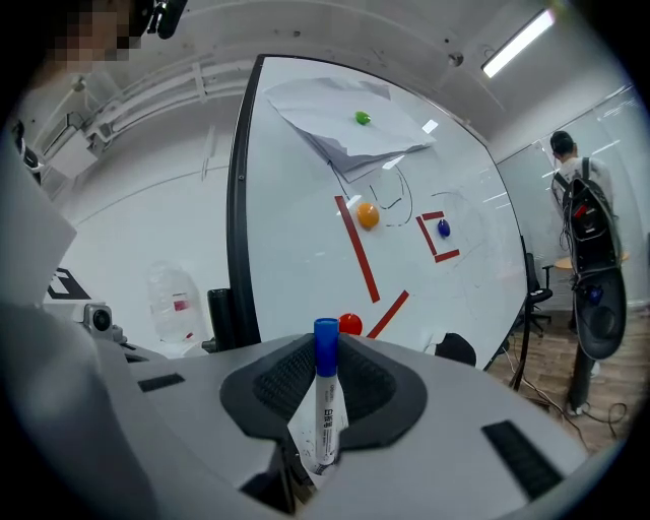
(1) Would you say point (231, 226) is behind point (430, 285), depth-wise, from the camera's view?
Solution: No
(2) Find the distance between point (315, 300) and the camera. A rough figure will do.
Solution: About 15 cm.
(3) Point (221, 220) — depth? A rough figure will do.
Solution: Depth: 101 cm.
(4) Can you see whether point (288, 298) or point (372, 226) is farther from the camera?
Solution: Point (372, 226), it's more distant.
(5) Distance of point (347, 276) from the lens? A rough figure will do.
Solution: Its depth is about 16 cm.
